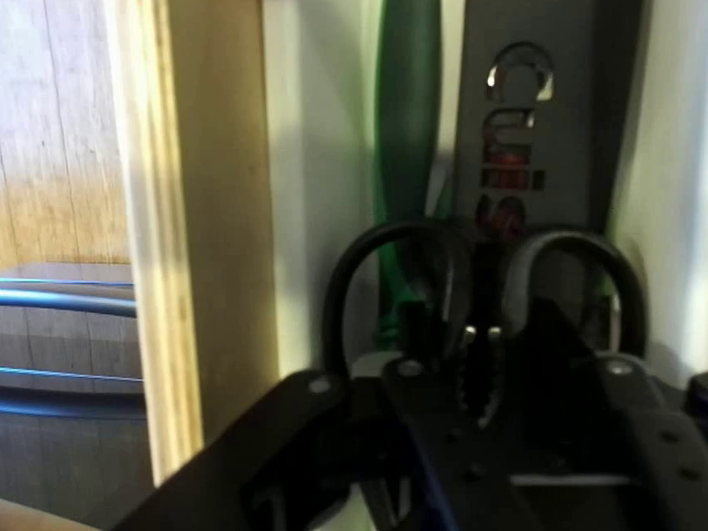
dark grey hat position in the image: dark grey hat not visible
line length point (371, 286) to point (697, 359) (inches): 3
